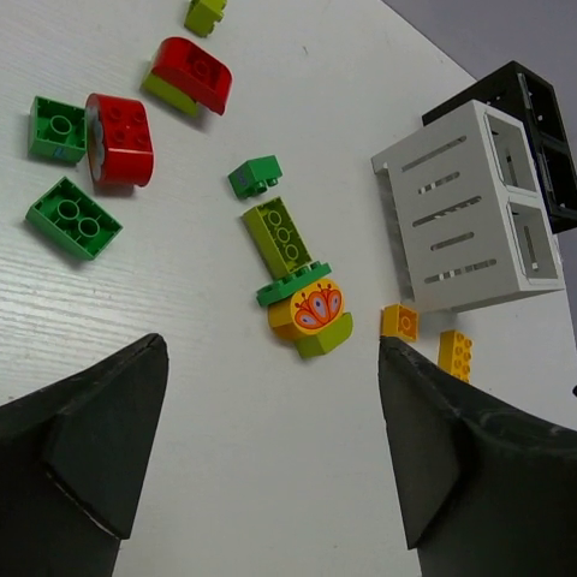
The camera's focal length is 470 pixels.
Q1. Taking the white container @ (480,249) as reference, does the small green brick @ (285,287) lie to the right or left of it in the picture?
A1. left

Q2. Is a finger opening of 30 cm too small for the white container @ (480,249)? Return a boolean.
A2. false

